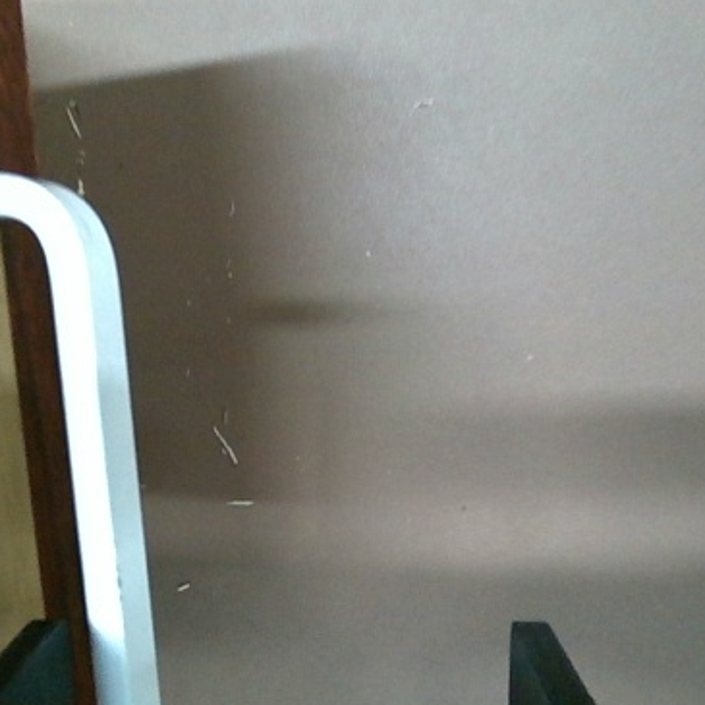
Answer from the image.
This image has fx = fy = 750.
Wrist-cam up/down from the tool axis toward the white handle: Up.
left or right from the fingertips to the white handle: Left.
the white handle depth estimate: 13.3 cm.
